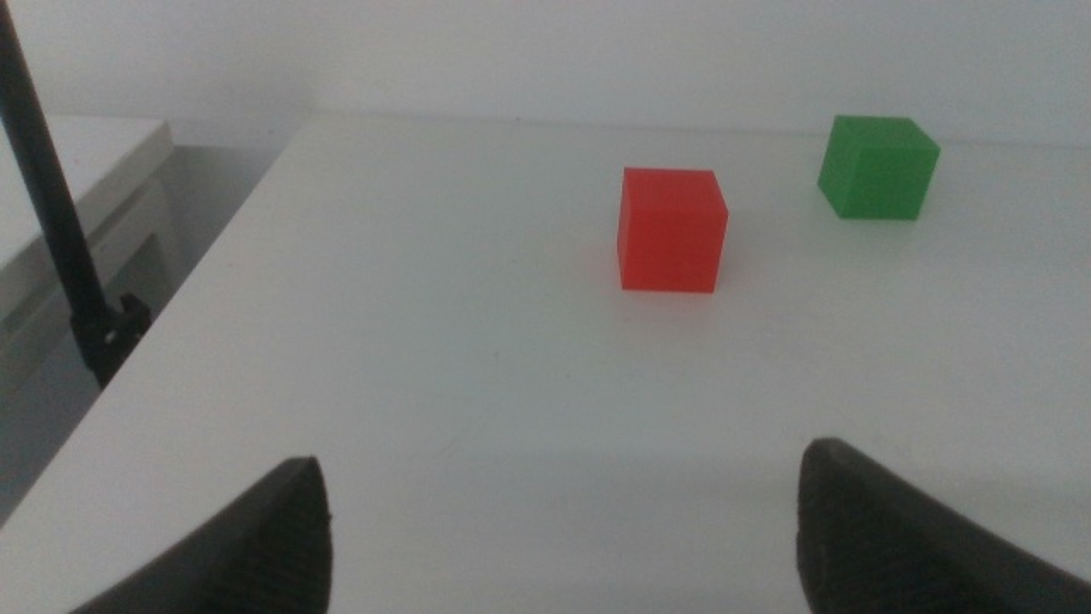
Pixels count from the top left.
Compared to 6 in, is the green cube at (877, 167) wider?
Nope.
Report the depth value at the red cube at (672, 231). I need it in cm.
40.4 cm.
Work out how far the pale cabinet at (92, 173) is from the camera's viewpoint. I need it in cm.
54.0 cm.
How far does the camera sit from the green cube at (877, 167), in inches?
19.0 in.
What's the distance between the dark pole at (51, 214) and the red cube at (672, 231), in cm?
34.6 cm.
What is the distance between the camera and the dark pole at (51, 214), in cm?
43.6 cm.
